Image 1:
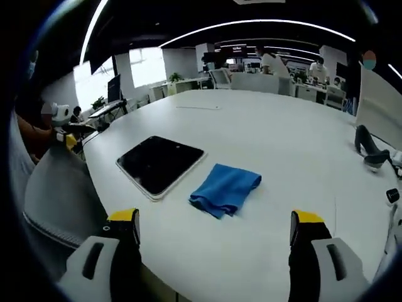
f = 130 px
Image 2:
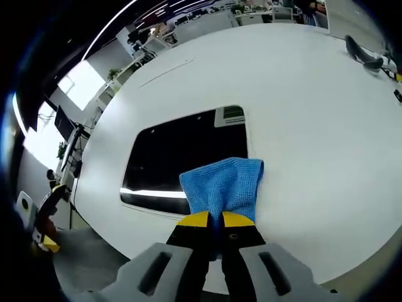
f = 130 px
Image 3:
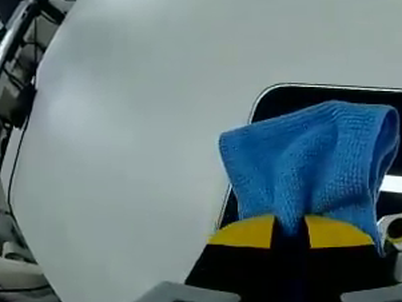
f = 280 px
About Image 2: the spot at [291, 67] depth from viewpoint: 205 millimetres.
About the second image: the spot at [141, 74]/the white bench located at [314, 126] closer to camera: The white bench located at [314, 126].
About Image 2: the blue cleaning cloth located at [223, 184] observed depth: 113 millimetres.
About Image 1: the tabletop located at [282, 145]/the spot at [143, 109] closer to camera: The tabletop located at [282, 145].
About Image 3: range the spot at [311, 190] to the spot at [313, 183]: 3 millimetres.
